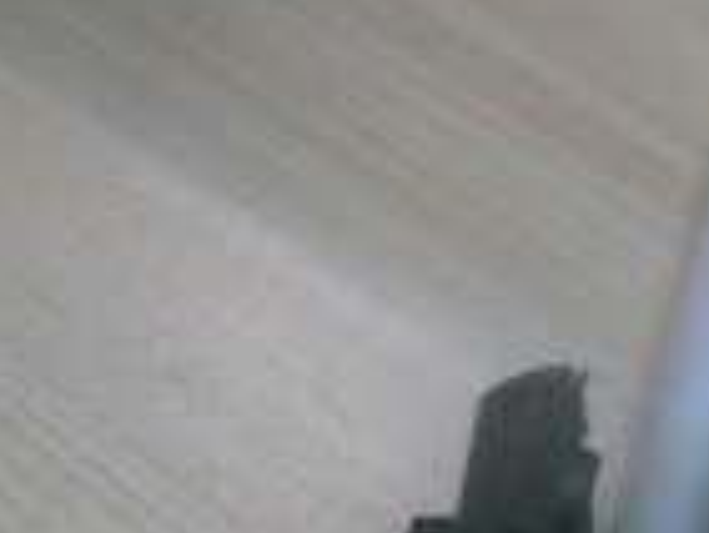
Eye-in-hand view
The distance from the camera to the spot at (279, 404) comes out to 0.125 metres.
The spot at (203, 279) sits 0.138 metres from the camera.
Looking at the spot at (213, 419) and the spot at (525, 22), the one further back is the spot at (525, 22).
